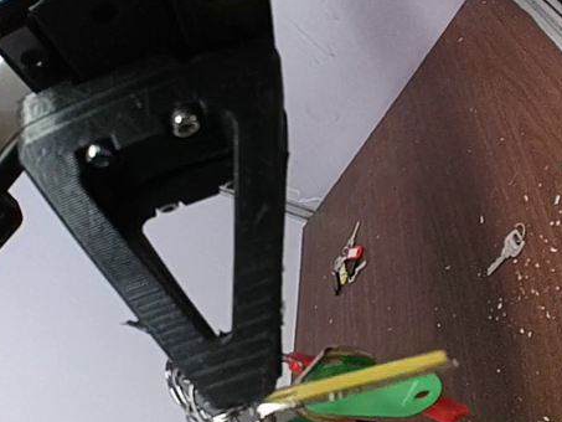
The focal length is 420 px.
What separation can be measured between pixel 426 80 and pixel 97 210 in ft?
2.162

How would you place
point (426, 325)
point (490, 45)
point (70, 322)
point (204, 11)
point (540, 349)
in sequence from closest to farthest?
point (204, 11) < point (540, 349) < point (426, 325) < point (490, 45) < point (70, 322)

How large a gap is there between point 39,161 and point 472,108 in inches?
20.64

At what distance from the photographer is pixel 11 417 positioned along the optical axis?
1.781 ft

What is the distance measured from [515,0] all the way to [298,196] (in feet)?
2.296

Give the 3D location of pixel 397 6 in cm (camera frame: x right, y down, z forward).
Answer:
(19.6, -34.2, 62.6)

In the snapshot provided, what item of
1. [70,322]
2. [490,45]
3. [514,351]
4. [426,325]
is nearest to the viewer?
[514,351]

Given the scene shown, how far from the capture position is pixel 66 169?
0.274ft

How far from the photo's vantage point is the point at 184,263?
0.860 m

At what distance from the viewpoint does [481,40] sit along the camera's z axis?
50.7cm

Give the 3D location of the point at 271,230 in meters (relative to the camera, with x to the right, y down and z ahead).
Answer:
(-0.002, 0.004, 0.089)

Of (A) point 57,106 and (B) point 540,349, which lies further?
(B) point 540,349

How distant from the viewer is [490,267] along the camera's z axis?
0.381m

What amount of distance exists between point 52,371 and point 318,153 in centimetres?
70.5

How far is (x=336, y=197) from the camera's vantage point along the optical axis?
2.869ft

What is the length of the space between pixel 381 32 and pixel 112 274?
0.702 m

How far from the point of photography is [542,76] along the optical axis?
1.235 ft

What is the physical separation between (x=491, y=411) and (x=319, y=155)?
70.2cm

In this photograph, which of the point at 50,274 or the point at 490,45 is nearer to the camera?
the point at 490,45

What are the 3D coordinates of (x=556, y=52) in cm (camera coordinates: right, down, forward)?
(29.5, -17.5, 36.2)

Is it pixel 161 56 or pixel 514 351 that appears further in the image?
pixel 514 351

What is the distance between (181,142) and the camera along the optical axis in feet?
0.304

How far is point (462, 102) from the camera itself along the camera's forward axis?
0.520 m
